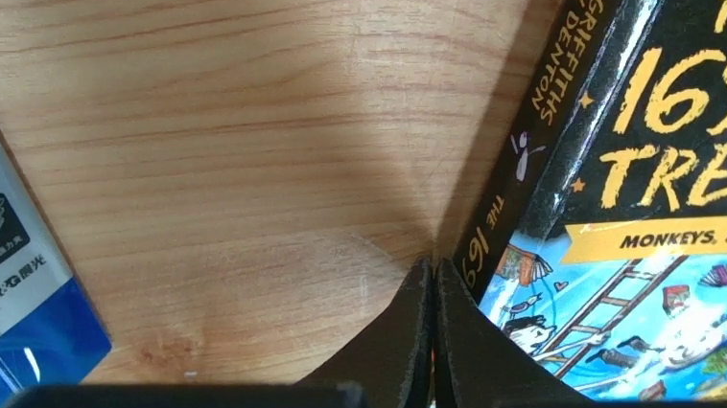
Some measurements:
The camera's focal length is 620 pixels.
Question: Camera-to-pixel (x=527, y=383) range? In m, please.
Answer: 0.078

Question: Which is farther from the spot the photo was taken from, pixel (x=92, y=122) or pixel (x=80, y=370)?
Answer: pixel (x=80, y=370)

Question: Is pixel (x=458, y=233) in front of pixel (x=654, y=209), as seen from the camera?
Answer: nope

Question: How far from the camera would you say pixel (x=310, y=195) is? In m, please.
Answer: 0.128

Question: Pixel (x=367, y=157) — depth? In m, please.
Answer: 0.126

Question: I need the actual distance from pixel (x=654, y=209) to pixel (x=527, y=383), not the on-screen one. In m, please.
Answer: 0.068

